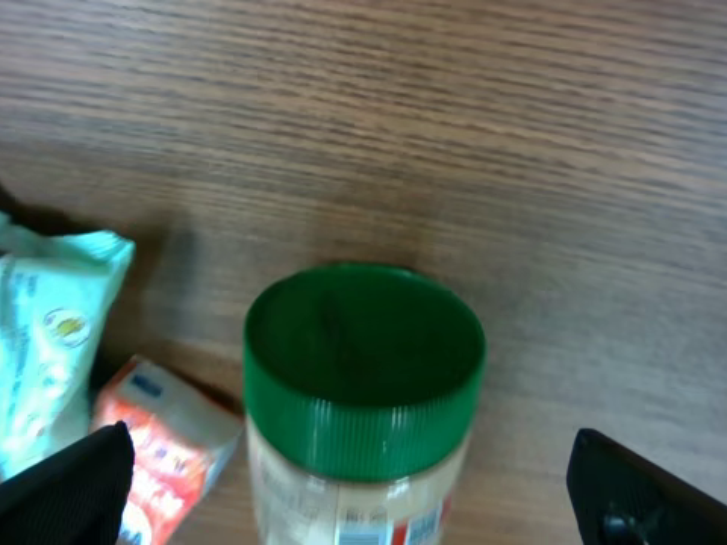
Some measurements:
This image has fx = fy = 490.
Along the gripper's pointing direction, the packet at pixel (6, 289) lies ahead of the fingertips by 49 mm.
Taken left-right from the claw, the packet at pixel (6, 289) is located 96 mm left.
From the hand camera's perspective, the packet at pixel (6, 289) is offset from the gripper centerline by 10 mm up.
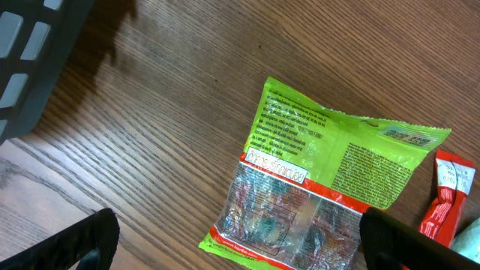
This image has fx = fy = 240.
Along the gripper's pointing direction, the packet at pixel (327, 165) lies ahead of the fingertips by 90 mm.
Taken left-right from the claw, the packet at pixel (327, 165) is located 68 mm right.
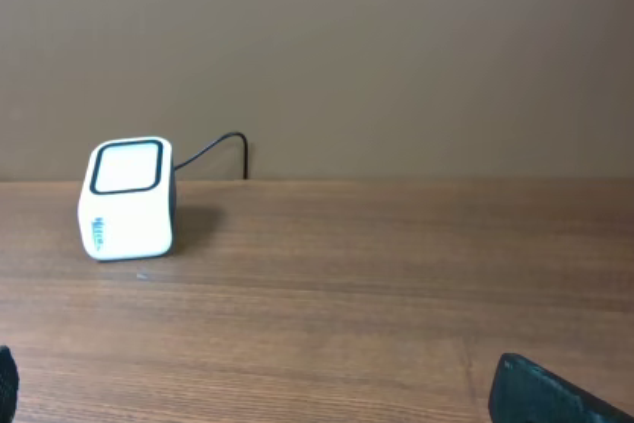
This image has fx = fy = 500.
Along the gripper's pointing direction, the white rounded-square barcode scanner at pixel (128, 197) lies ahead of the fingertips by 366 mm.
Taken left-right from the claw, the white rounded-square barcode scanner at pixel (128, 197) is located 125 mm left.
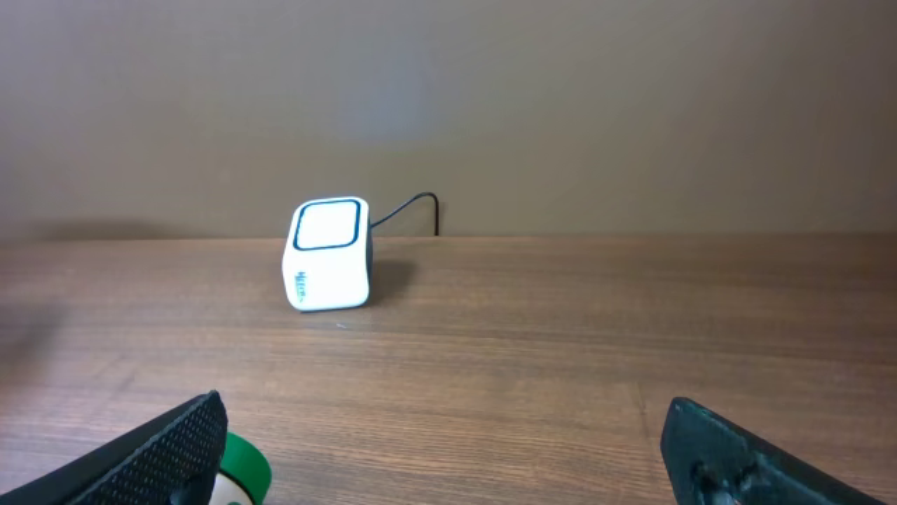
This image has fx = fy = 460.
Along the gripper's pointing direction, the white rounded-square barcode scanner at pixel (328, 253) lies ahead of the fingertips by 365 mm.
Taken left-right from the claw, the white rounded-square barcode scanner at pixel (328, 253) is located 125 mm left.
